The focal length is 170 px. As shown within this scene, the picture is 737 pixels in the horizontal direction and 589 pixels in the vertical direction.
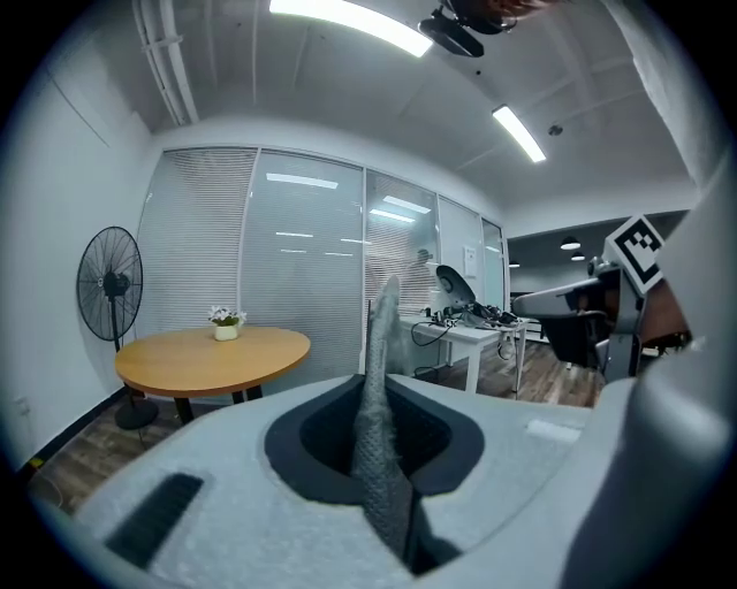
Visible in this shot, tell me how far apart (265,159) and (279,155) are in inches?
5.46

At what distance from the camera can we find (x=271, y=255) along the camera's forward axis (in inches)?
52.20

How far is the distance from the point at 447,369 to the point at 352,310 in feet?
5.029

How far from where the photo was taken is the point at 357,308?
166.5cm

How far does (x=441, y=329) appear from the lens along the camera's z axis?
1.172m

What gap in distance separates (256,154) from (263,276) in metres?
1.190

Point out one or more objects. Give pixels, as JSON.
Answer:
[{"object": "grey cloth", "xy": [379, 443]}]

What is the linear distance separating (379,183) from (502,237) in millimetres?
3167

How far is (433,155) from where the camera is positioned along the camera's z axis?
220.9 cm

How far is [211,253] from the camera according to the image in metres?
1.103

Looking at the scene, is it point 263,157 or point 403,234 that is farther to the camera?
point 403,234

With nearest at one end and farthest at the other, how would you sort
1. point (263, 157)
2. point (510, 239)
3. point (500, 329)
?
point (500, 329), point (263, 157), point (510, 239)

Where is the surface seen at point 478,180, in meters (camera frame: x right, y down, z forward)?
(2.189, -2.196, 2.779)

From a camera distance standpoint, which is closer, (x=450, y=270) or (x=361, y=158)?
(x=450, y=270)

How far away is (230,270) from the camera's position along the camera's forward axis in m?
1.180

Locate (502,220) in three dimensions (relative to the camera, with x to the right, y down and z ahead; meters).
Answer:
(3.020, -1.572, 3.188)

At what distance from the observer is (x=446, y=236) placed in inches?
88.49

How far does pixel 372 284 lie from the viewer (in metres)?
1.738
